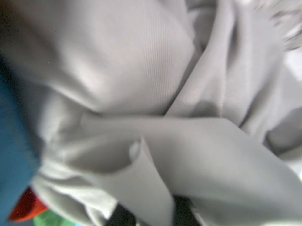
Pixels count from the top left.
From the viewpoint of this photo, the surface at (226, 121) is 2.8 inches away.
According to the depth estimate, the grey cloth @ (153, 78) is 2.7 inches from the camera.
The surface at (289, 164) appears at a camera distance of 3.4 inches.
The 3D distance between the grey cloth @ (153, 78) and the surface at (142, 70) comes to 0.3 inches.
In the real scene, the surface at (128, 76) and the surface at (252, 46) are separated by 2.8 inches, point to point.
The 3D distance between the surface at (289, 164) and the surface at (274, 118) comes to 1.2 inches.
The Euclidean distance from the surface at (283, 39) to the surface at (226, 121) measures 3.3 inches.
